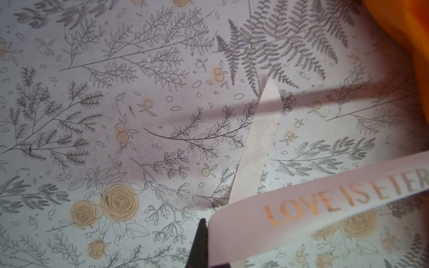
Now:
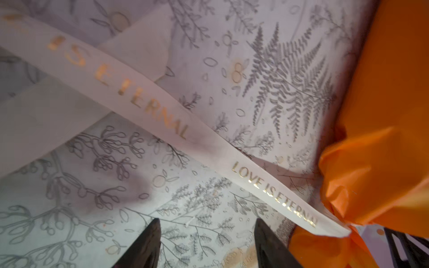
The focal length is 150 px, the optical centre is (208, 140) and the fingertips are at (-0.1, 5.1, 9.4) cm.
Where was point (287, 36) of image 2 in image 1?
[244, 17]
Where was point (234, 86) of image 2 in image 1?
[221, 84]
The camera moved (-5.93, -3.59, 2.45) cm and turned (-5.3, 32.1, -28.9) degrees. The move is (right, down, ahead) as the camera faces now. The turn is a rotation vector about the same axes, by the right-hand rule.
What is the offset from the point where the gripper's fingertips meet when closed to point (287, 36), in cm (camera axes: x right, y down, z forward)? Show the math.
Same point in image 1: (244, 17)
Lens distortion: small
With the camera's turn undone = (244, 17) rotated by (5.3, -32.1, 28.9) degrees = (220, 17)
Shift in x = 220 - 287 = -67 px
Pixels from centre = 220 - 208 = 12 px
Depth = (focal length * move right - pixels from centre * move ahead) / shift = (150 * (-5.93) - 12 * 2.45) / (-67) = (-889.5 - 29.4) / (-67) = -918.9 / (-67) = 13.7 cm
Right of the camera ~ 7.2 cm
Down from the camera ~ -8.9 cm
Offset = (right, down, depth) - fingertips = (7.2, -8.9, 13.7) - (-0.1, 5.1, 9.4) = (7.3, -14.0, 4.3) cm
Between the fingers? no
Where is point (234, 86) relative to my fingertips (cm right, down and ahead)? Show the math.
Same point in image 1: (221, 84)
Lens distortion: small
With the camera's turn undone = (221, 84) rotated by (5.3, -32.1, 28.9) degrees = (168, 56)
Shift in x = 168 - 234 = -66 px
Pixels from centre = 168 - 208 = -40 px
Depth = (focal length * move right - pixels from centre * move ahead) / shift = (150 * (-5.93) - (-40) * 2.45) / (-66) = (-889.5 - (-98)) / (-66) = -791.5 / (-66) = 12.0 cm
Right of the camera ~ 2.1 cm
Down from the camera ~ -4.1 cm
Offset = (right, down, depth) - fingertips = (2.1, -4.1, 12.0) - (-0.1, 5.1, 9.4) = (2.2, -9.2, 2.6) cm
Between the fingers? no
